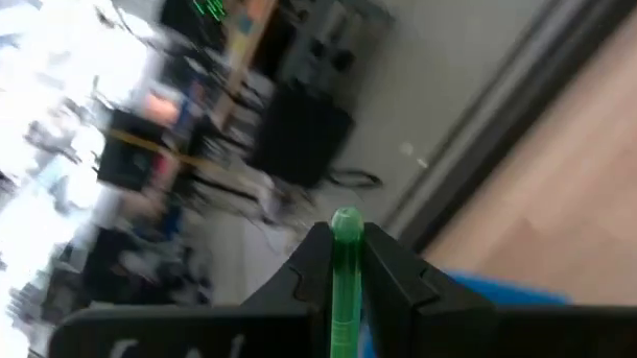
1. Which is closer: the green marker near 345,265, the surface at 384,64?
Going with the green marker near 345,265.
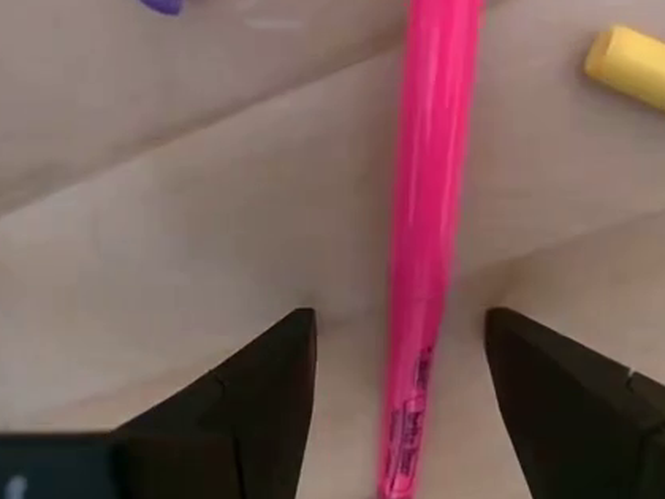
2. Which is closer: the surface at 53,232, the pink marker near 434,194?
Going with the pink marker near 434,194.
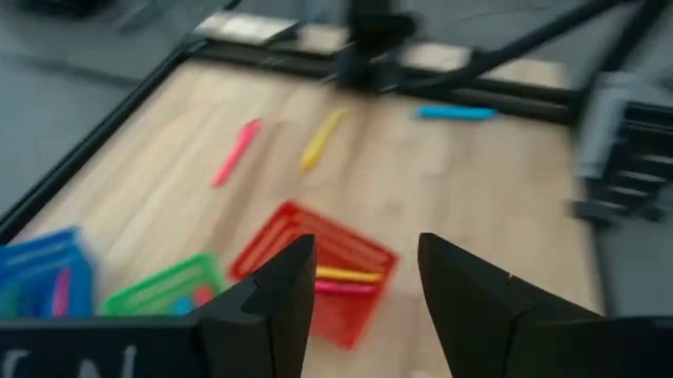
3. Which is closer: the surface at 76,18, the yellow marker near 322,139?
Going with the yellow marker near 322,139.
